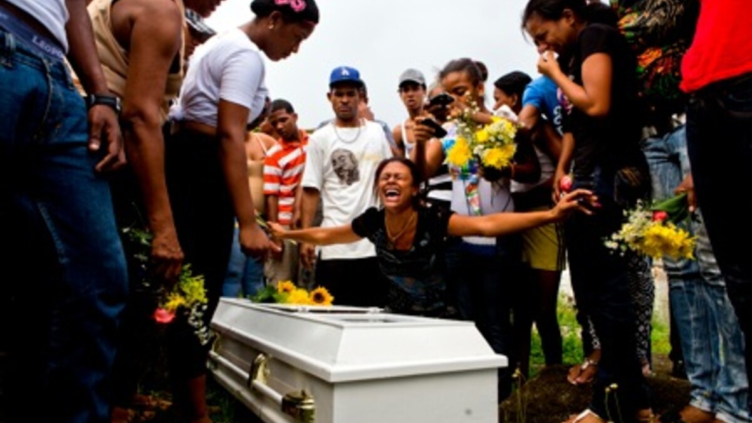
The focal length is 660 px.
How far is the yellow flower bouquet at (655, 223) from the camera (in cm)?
223.6
